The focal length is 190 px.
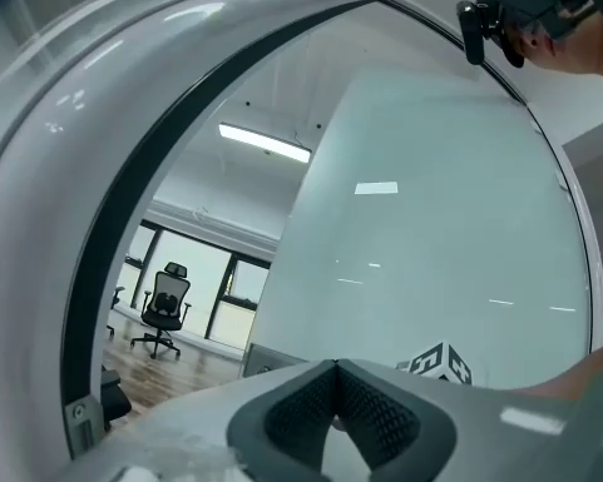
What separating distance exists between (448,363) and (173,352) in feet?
9.15

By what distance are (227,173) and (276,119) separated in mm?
1348

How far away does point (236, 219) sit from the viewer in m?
2.98

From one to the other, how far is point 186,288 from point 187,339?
89.9 centimetres

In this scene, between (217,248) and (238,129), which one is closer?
(238,129)

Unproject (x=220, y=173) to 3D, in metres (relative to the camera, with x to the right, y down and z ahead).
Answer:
(-1.397, -1.163, 3.128)

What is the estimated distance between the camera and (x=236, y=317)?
2.86 metres

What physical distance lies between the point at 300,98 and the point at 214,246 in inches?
98.02

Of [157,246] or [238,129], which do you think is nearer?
[238,129]

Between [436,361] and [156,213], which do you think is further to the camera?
[156,213]

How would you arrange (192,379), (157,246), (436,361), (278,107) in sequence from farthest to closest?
(157,246) > (278,107) > (192,379) > (436,361)

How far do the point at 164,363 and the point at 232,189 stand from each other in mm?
2612

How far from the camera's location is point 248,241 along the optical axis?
2.85 meters

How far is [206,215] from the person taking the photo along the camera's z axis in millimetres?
2553

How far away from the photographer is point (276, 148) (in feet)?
6.66

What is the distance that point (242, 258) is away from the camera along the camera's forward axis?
310.9 cm

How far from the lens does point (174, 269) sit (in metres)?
2.30

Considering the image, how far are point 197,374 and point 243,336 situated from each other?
1.18m

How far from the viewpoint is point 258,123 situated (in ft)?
7.67

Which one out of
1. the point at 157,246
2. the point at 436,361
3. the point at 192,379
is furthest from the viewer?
the point at 157,246

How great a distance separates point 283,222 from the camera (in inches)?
121.89

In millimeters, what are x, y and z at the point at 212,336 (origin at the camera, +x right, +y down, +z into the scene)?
(-1459, 1481, 2712)

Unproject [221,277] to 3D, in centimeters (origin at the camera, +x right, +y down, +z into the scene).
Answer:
(-131.5, 57.1, 298.4)
